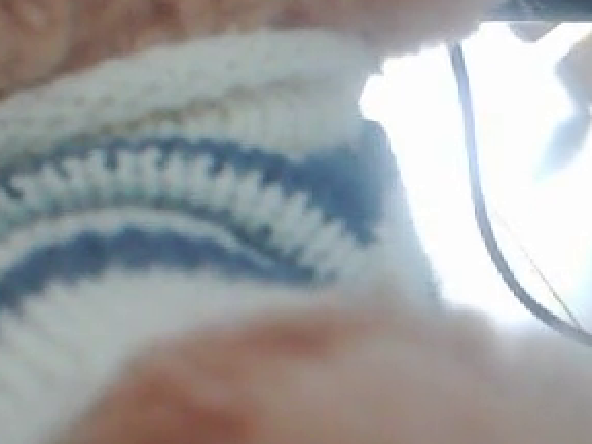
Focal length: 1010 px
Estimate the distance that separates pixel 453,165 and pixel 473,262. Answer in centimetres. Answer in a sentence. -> They're about 11.9 cm apart.
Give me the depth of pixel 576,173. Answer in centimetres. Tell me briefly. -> 116.0 cm or so.
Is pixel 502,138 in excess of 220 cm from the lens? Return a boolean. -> false
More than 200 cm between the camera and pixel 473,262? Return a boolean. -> false
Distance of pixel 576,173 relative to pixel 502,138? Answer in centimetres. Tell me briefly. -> 16.1 cm
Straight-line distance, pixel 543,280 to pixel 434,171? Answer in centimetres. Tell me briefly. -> About 13.6 cm.
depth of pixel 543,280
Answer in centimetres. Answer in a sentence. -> The camera is 88.6 cm from pixel 543,280.
